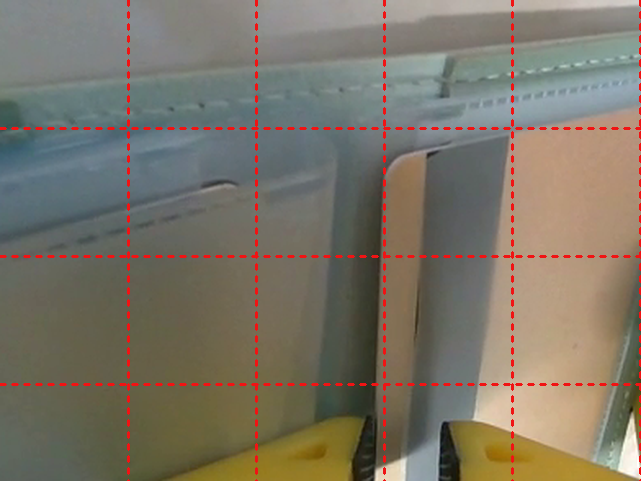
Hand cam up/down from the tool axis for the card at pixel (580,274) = Up
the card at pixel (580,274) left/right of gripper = Right
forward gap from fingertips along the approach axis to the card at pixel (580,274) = 24 millimeters
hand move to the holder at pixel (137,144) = 27 millimeters left / 51 millimeters up / 10 millimeters back
